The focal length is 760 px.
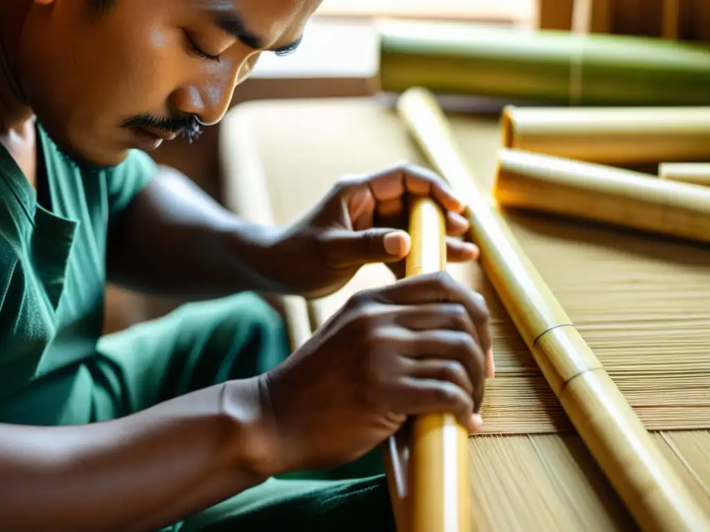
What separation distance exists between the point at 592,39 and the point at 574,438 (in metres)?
0.75

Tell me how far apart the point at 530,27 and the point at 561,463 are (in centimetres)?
111

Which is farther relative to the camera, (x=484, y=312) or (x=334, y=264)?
(x=334, y=264)

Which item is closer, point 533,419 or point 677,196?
point 533,419

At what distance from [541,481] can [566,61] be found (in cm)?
74

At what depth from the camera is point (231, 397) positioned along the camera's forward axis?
1.67ft

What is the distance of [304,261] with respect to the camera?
0.73 m

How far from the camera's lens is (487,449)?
1.59 ft

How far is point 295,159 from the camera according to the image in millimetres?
1005

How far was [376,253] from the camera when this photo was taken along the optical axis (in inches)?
26.0

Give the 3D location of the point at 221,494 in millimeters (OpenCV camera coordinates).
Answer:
(-90, 154, 507)

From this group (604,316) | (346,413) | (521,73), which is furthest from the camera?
(521,73)

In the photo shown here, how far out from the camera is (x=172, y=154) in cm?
143

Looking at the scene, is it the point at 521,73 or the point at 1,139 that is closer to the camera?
the point at 1,139

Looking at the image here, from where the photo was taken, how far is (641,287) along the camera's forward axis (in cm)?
65

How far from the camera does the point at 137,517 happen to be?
49 centimetres

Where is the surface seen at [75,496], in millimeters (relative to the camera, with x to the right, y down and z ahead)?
(-176, 145, 477)

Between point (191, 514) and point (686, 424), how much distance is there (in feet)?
1.10

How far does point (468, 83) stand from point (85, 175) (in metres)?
0.57

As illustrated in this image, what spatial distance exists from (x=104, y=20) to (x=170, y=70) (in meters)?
0.05

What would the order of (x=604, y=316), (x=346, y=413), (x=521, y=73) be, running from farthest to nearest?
(x=521, y=73) > (x=604, y=316) > (x=346, y=413)

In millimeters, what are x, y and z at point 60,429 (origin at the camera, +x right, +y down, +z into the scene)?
(-202, 112, 518)

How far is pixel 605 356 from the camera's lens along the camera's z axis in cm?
56
